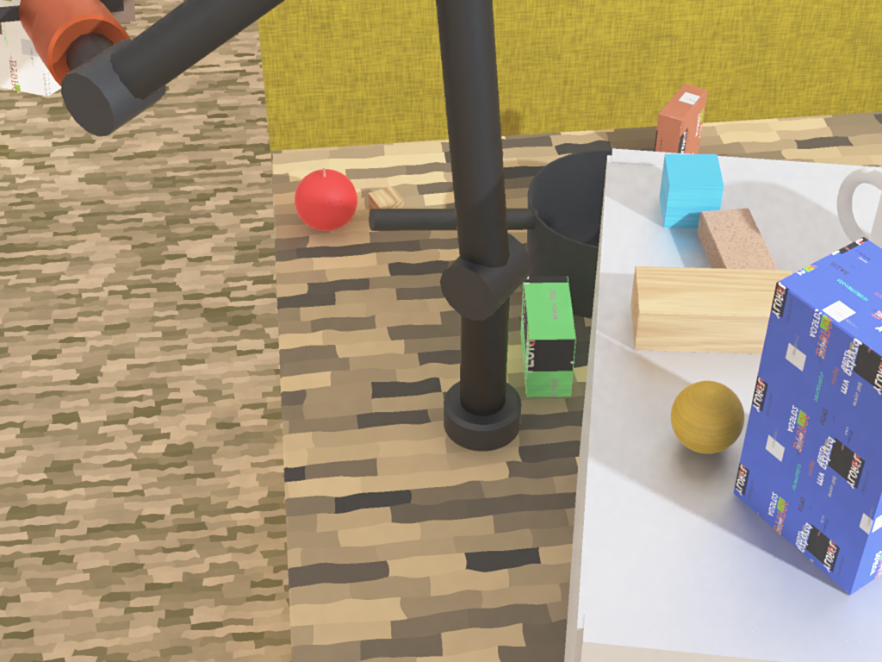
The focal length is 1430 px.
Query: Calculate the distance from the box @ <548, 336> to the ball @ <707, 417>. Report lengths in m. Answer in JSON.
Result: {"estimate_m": 0.52}
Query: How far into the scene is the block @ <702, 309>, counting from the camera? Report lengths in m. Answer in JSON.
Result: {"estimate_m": 0.90}
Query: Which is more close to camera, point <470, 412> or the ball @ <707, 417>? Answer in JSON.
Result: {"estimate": "ball @ <707, 417>"}
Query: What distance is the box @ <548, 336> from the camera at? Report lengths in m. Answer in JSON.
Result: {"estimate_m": 1.34}
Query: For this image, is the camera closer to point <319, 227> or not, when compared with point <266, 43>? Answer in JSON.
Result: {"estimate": true}
